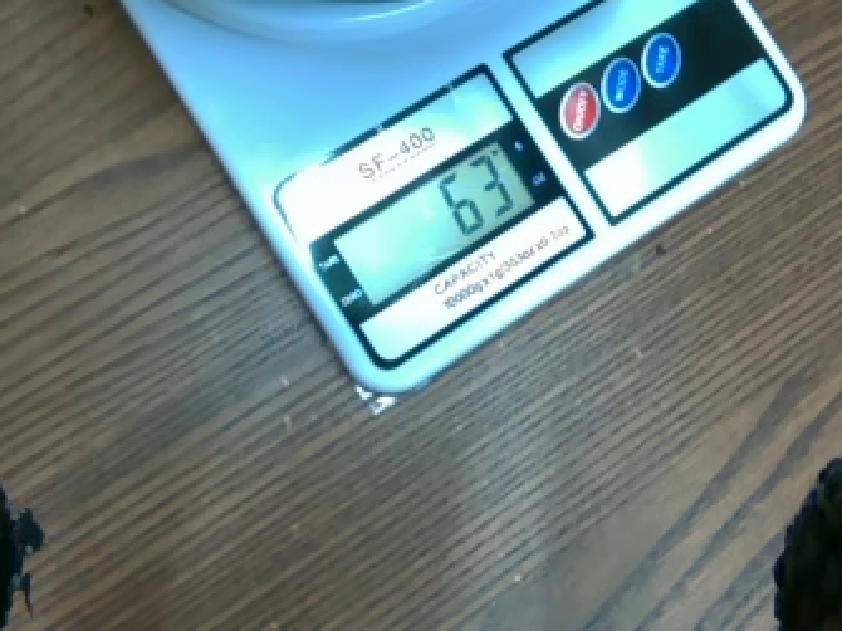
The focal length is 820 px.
Query: Gripper needs to go left or right to reach the white scale at <461, 134>?
Result: Easy: right.
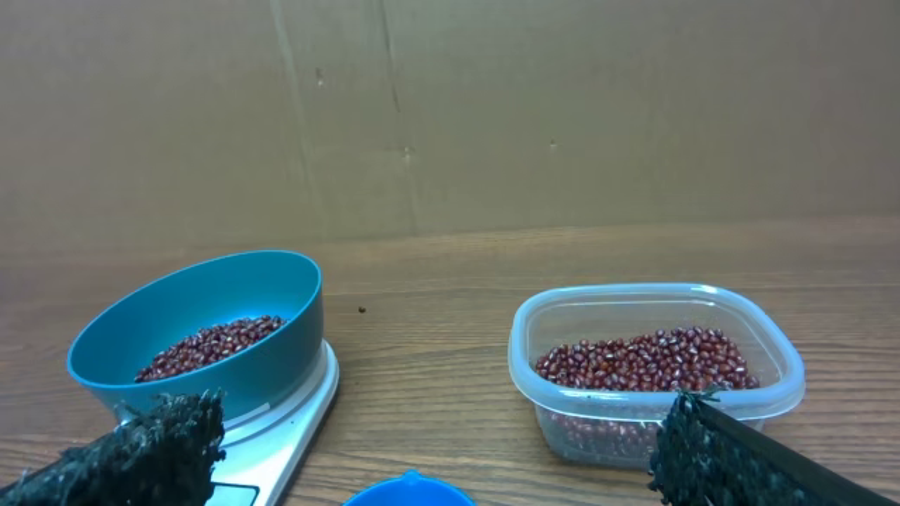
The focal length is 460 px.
Query: Gripper needs to go left or right to reach the scale at <270, 435>?
Result: Easy: left.
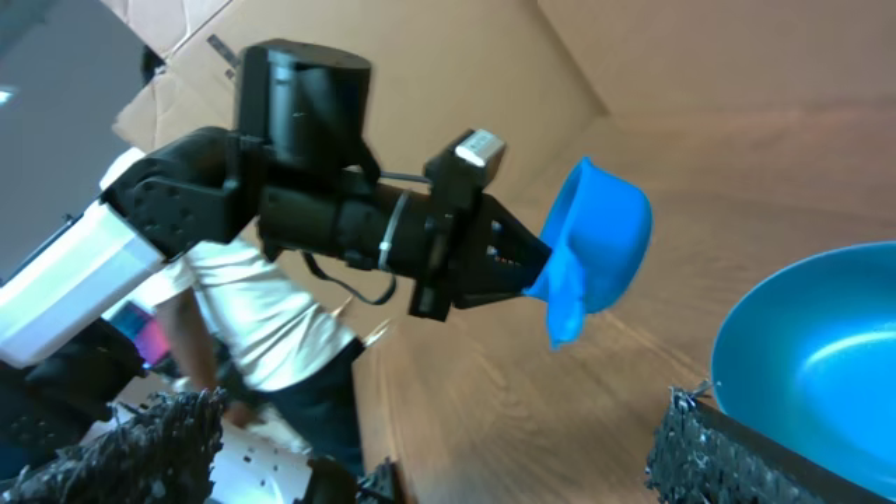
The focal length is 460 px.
Query: Gripper needs to go left or right to reach the small blue scoop at <595, 231>?
Result: Easy: right.
